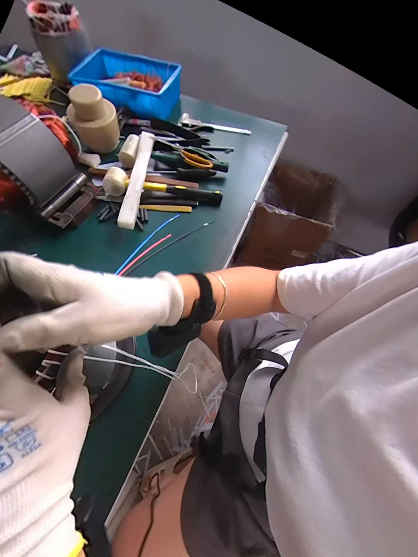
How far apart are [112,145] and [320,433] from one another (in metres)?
0.76

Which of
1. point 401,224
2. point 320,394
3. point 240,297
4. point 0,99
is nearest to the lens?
point 320,394

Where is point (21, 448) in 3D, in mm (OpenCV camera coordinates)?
(-129, 117, 148)

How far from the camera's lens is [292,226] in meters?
1.04

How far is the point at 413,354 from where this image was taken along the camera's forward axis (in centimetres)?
17.7

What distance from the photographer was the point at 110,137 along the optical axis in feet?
1.88

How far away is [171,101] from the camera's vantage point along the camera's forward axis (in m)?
0.68

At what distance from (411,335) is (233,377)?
15.24 inches

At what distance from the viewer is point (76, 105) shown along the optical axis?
0.51 meters

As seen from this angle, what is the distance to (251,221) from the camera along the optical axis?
106.8 centimetres

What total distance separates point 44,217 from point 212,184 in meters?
0.40

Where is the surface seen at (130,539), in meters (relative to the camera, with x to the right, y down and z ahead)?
(-0.173, 0.578, 0.476)

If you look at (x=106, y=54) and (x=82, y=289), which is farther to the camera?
(x=106, y=54)

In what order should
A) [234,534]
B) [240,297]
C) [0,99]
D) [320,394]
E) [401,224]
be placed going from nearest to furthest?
[320,394] → [240,297] → [0,99] → [234,534] → [401,224]

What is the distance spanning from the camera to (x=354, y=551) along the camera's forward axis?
155 mm

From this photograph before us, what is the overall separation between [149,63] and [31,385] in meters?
0.99

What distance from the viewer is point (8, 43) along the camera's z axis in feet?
2.93

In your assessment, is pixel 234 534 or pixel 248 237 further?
pixel 248 237

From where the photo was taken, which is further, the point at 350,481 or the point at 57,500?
the point at 350,481

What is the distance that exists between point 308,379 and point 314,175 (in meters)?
1.23

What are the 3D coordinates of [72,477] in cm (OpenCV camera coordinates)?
(-10.8, 15.7, 17.0)

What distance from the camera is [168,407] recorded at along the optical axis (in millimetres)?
1004
